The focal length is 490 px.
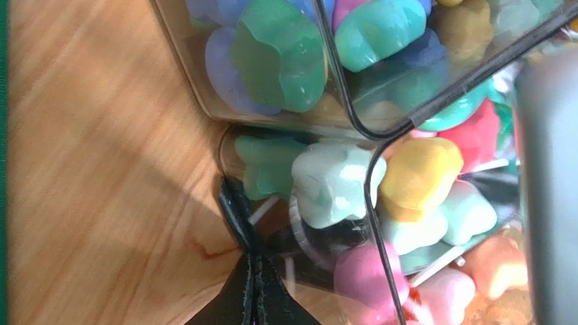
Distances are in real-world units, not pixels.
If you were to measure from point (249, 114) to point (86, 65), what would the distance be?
0.041 m

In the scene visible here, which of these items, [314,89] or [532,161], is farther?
[314,89]

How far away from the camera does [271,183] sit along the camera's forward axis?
0.435 ft

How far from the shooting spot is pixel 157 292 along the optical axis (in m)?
0.135

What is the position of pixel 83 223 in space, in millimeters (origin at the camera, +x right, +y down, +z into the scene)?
(-52, 15, 120)

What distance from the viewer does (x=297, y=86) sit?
111 millimetres

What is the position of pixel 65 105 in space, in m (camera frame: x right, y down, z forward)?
(-0.054, -0.014, 0.115)

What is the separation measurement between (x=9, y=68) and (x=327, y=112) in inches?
2.82

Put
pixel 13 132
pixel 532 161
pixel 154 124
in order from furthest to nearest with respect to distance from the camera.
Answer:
1. pixel 154 124
2. pixel 13 132
3. pixel 532 161

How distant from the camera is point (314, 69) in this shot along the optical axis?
110 mm

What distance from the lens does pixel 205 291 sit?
14.5 cm

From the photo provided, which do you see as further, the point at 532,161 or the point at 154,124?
the point at 154,124

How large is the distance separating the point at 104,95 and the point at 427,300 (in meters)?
0.104

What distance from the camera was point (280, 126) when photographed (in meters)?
0.126

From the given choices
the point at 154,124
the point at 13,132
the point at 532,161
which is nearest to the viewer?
the point at 532,161

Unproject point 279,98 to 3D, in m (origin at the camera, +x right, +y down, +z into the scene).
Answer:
(-0.002, -0.014, 0.114)

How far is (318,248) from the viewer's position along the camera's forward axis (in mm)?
132

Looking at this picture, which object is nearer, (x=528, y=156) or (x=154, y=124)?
(x=528, y=156)

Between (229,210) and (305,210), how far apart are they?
26mm

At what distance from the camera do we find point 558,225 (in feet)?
0.208

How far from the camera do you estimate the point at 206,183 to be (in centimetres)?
14.1

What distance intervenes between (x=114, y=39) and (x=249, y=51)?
0.034 m

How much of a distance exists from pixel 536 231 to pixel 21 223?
10.7cm
